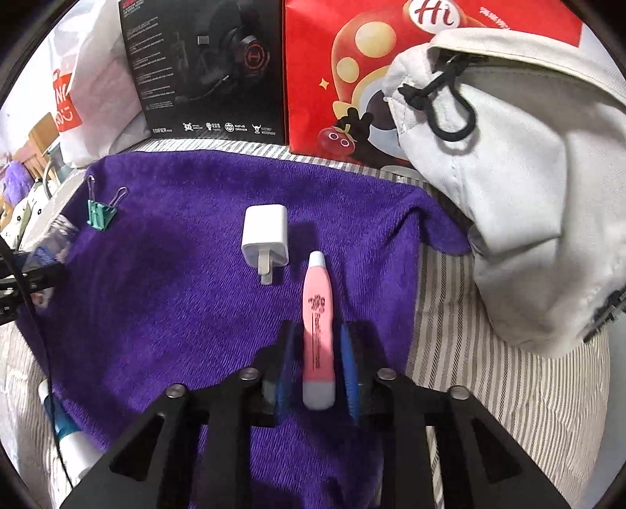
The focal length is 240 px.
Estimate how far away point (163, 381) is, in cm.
10.8
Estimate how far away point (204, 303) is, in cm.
13.4
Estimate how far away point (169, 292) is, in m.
0.136
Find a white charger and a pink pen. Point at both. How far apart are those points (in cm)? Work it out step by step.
White charger: pixel (265, 235), depth: about 12.8 cm
Pink pen: pixel (317, 333), depth: about 11.8 cm
Difference across the image: about 5.8 cm
Depth difference = 12.8 - 11.8 = 1.0 cm
Distance = sqrt(difference across the image^2 + depth difference^2) = sqrt(5.8^2 + 1.0^2) = 5.9 cm
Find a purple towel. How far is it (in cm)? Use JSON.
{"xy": [176, 313], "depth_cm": 13.0}
